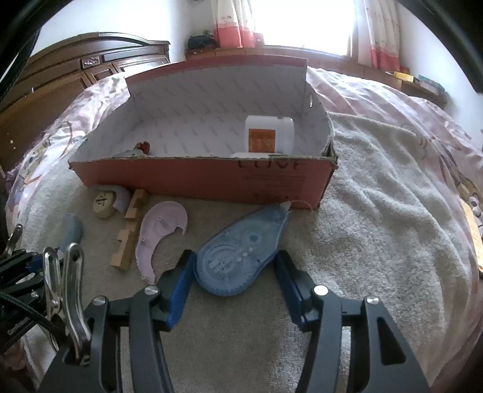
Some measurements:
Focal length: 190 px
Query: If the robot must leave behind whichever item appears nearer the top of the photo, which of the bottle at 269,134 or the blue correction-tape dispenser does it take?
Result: the blue correction-tape dispenser
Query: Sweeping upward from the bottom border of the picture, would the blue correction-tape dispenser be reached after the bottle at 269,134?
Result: no
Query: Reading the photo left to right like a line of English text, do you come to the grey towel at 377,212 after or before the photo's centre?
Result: after
